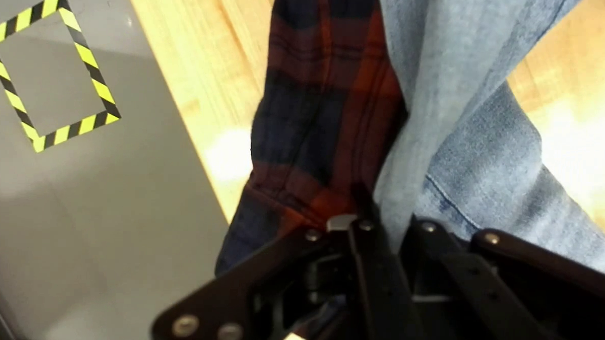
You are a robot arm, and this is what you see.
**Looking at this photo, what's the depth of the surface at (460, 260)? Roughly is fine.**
Its depth is about 10 centimetres.

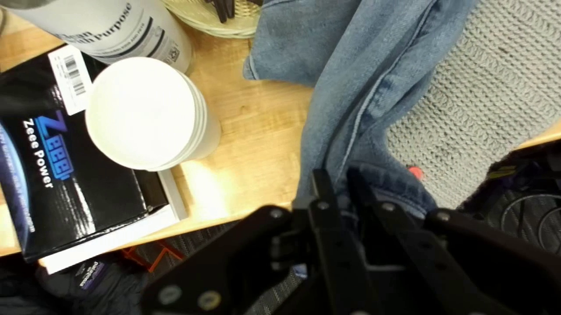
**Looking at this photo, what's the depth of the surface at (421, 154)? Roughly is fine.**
Its depth is about 31 centimetres.

